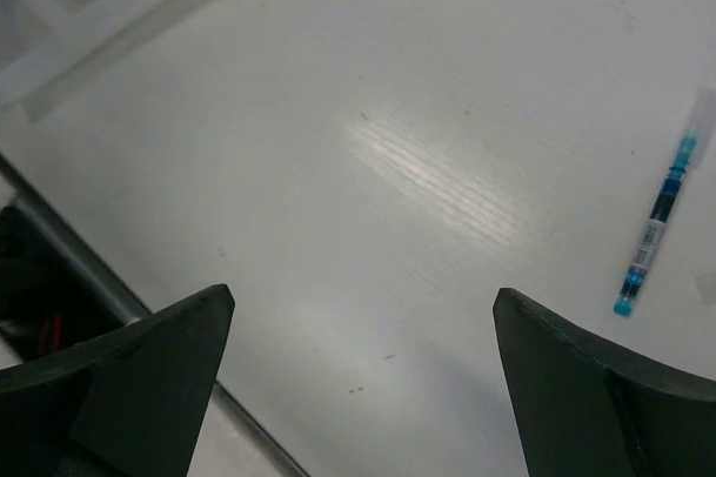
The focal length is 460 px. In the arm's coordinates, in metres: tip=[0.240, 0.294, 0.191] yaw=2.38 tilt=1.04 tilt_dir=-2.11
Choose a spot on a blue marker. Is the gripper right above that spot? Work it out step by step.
Blue marker: pixel (709, 106)
Spot straight below the gripper: (462, 297)
Offset right in the image ≈ 0.151 m
Offset up in the image ≈ 0.112 m
Image right, in the arm's axes = (cos(yaw), sin(yaw)) = (cos(2.38), sin(2.38)) = (-0.724, 0.690)
Image up, in the arm's axes = (-sin(yaw), cos(yaw)) = (-0.690, -0.724)
Move = offset right · image right + offset up · image up = 0.151 · (-0.724, 0.690) + 0.112 · (-0.690, -0.724) = (-0.187, 0.023) m
Target = tip + move = (0.240, 0.294) + (-0.187, 0.023) = (0.053, 0.317) m
Length of the move = √((-0.187)² + 0.023²) = 0.188 m
Lined up (within 0.02 m)? 0.188 ≥ 0.02, so no
